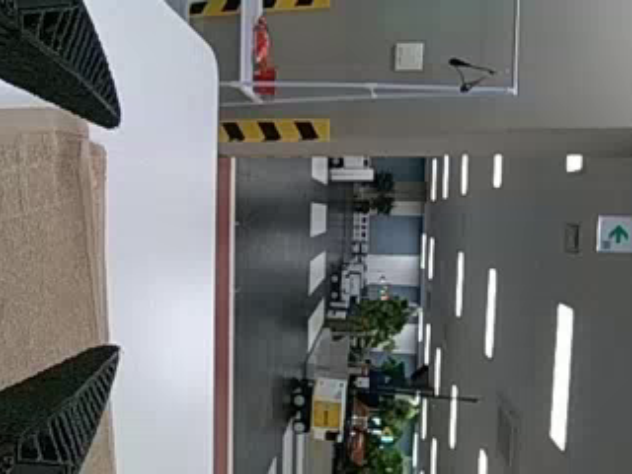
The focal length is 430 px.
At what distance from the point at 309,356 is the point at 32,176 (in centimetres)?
688.6

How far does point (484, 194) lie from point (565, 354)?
353.5 cm

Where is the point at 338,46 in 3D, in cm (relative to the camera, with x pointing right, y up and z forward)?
(10.5, 91.1, 204.1)

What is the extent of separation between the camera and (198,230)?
22.78 inches

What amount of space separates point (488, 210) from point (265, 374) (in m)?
4.241

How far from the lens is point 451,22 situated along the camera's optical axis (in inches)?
77.28

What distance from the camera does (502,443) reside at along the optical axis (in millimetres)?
5504

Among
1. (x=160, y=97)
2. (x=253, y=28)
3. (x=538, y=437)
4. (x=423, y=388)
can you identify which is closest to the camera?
(x=160, y=97)

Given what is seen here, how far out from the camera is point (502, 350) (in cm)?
571.1

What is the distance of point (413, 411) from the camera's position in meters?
11.463

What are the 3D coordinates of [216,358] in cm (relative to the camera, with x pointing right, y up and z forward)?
(-72.5, -87.9, 305.9)

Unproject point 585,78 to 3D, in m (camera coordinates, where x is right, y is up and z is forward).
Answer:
(1.157, 0.686, 1.894)

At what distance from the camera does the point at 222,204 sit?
2996 millimetres

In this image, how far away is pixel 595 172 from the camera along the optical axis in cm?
343.0

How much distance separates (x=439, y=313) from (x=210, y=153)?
9.873 m

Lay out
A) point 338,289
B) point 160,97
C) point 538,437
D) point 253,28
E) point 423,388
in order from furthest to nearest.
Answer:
point 338,289 → point 423,388 → point 538,437 → point 253,28 → point 160,97

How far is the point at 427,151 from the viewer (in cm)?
252.7

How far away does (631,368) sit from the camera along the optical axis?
2911 mm

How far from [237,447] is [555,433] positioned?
9.212 feet

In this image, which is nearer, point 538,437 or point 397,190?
point 538,437

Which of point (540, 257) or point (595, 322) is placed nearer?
point (595, 322)

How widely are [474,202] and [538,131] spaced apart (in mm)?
5847

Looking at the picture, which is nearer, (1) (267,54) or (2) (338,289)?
(1) (267,54)
